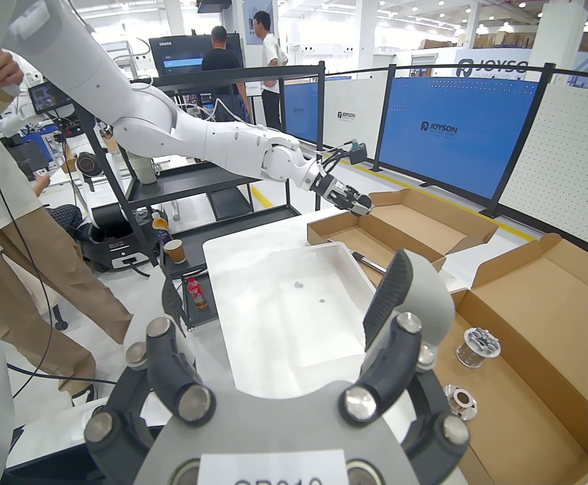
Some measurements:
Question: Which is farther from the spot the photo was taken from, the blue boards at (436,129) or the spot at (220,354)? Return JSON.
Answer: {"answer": "blue boards at (436,129)"}

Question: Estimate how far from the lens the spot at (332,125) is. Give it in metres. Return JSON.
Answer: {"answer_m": 3.52}

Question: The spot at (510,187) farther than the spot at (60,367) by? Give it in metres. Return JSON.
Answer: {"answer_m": 0.84}

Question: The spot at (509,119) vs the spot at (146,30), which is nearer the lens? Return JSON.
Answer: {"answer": "spot at (509,119)"}

